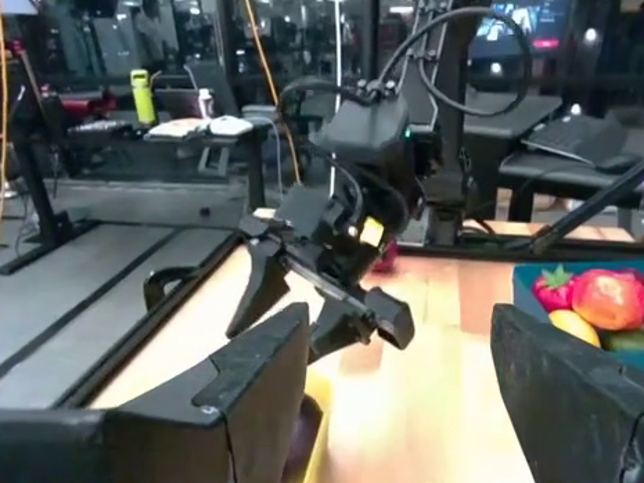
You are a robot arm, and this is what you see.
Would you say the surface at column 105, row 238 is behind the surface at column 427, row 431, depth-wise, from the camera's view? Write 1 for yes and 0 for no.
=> 1
